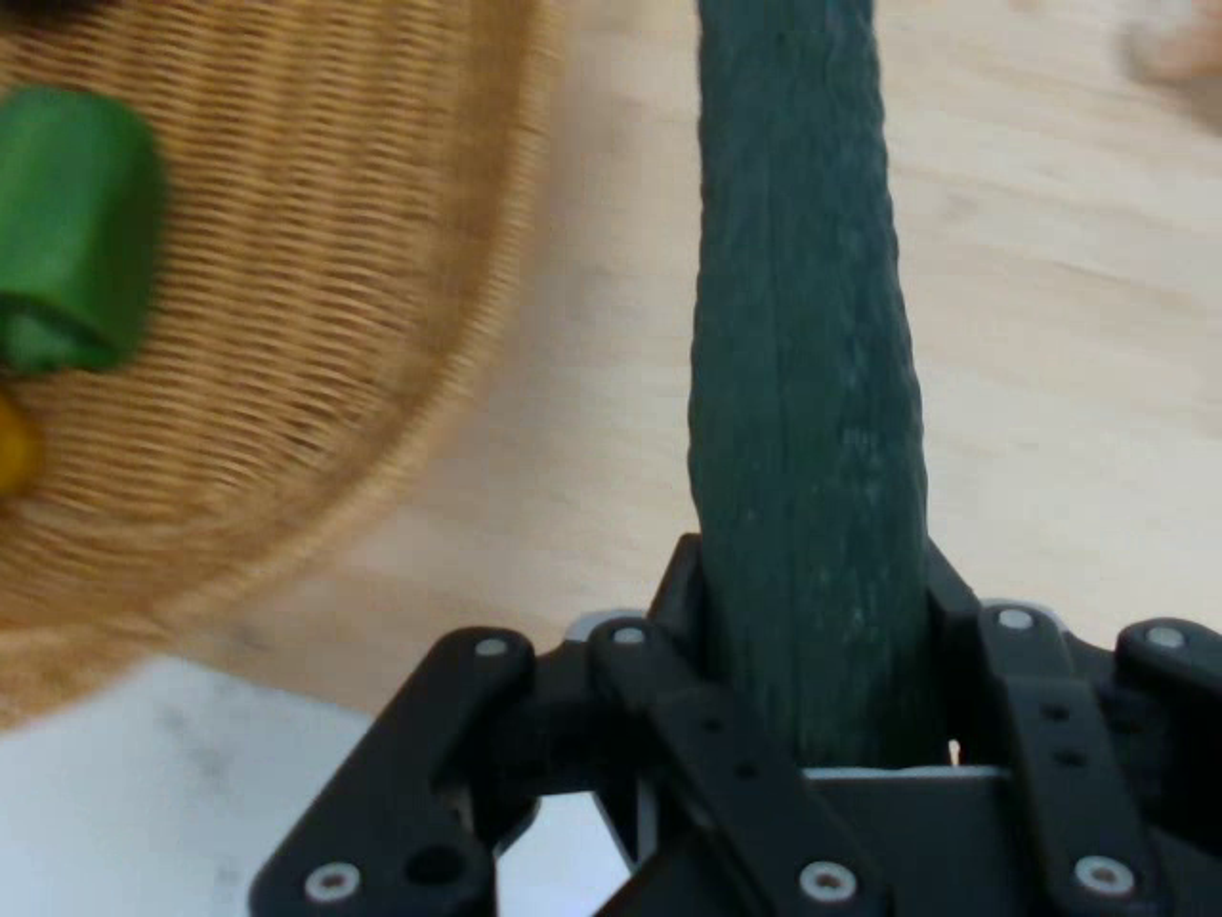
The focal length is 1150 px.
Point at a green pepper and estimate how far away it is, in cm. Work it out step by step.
Location: (75, 230)
Opposite edges: (83, 92), (83, 367)
Apparent size = 367 - 92 = 275 px
True size ≈ 8.6 cm
Depth = focal length · true size / apparent size = 1150 · 8.6 / 275 = 36.0 cm
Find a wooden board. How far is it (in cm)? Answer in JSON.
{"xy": [1070, 287], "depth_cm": 40.1}
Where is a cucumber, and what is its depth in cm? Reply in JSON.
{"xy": [808, 381], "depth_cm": 16.6}
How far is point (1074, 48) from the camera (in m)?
0.43
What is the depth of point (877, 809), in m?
0.11
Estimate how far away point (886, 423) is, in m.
0.17
